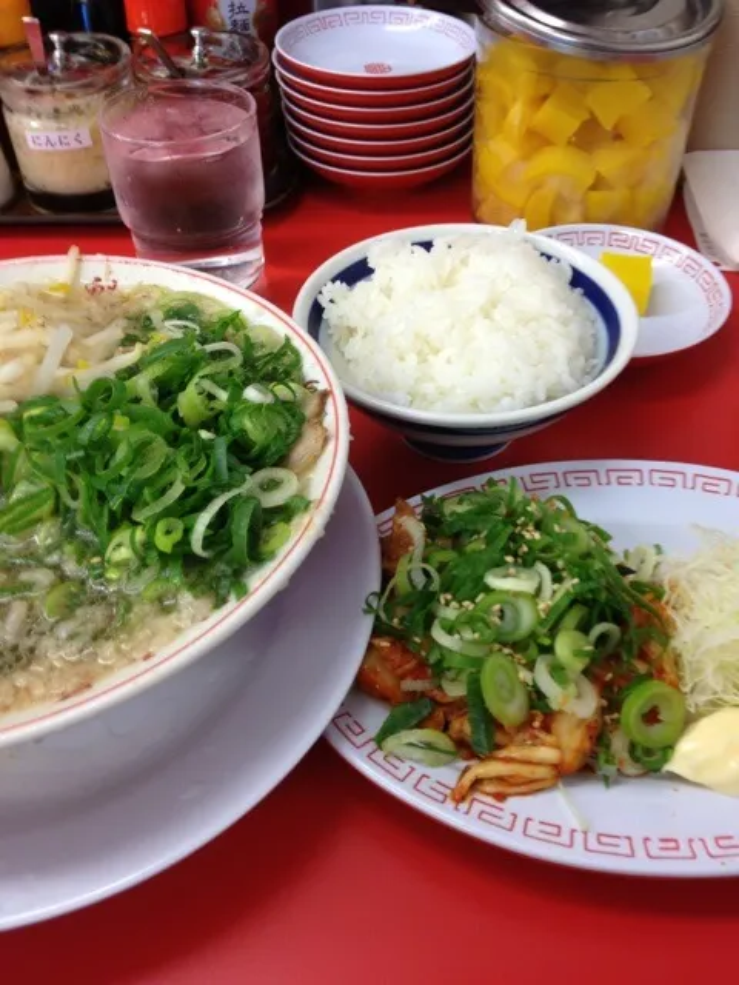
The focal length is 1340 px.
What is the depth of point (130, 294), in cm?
51.9
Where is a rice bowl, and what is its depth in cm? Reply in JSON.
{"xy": [474, 424], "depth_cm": 50.3}
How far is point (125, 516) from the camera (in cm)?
44.5
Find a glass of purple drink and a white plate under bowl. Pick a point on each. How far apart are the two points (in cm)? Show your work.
Glass of purple drink: at (188, 174), depth ≈ 60.3 cm
White plate under bowl: at (672, 290), depth ≈ 61.2 cm
Gap across the image ≈ 22.5 cm
Depth gap = 61.2 − 60.3 = 0.9 cm
Straight-line distance = √(gap across the image² + depth gap²) = √(22.5² + 0.9²) = 22.5 cm
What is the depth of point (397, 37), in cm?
72.0
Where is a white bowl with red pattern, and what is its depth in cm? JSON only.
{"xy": [371, 94], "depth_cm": 64.9}
